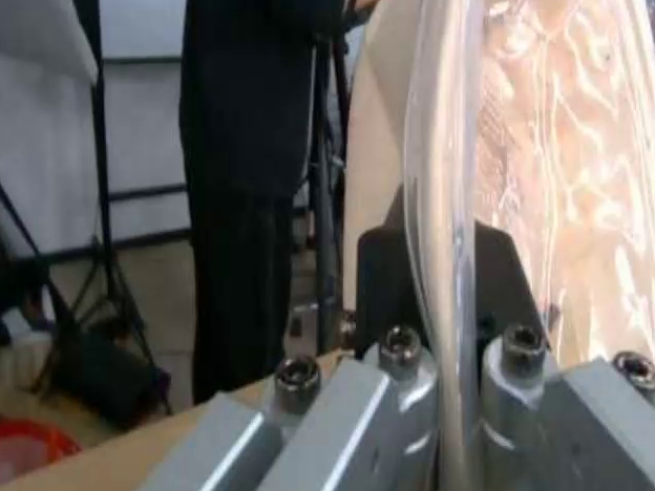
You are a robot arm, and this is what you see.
1. Quick one: the spot at (x=13, y=137) nearer the lens than the spot at (x=65, y=3)? Reply YES or NO.
NO
2. what depth is the spot at (x=4, y=277) at
Answer in cm. Round it. Leave out the unit.
213
3. distance camera the spot at (x=563, y=290)
Answer in cm. Round it. Leave out the unit.
17
